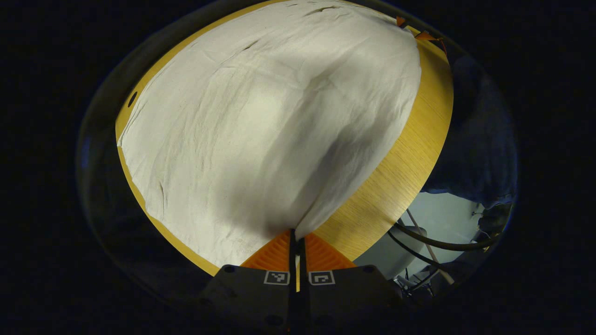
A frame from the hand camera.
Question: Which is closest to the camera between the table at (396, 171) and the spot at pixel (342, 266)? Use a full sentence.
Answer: Between the table at (396, 171) and the spot at pixel (342, 266), the lens is nearest to the spot at pixel (342, 266).

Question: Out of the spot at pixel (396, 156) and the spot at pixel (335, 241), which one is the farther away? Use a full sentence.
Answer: Seen from the camera, of the spot at pixel (396, 156) and the spot at pixel (335, 241) the further one is the spot at pixel (335, 241).

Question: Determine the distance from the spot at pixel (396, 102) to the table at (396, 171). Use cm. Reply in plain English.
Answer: Straight-line distance, the spot at pixel (396, 102) to the table at (396, 171): 8.7 cm.

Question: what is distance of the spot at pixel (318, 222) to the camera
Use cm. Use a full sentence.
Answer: The photo places the spot at pixel (318, 222) at a depth of 14.3 cm.

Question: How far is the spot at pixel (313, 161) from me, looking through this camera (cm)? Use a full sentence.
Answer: Relative to the camera, the spot at pixel (313, 161) sits at a depth of 13.9 cm.

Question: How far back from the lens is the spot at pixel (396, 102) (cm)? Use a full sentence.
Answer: Measured from the camera, the spot at pixel (396, 102) is 12.0 cm away.

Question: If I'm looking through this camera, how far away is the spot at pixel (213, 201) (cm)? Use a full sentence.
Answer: The camera sees the spot at pixel (213, 201) at a depth of 15.6 cm.

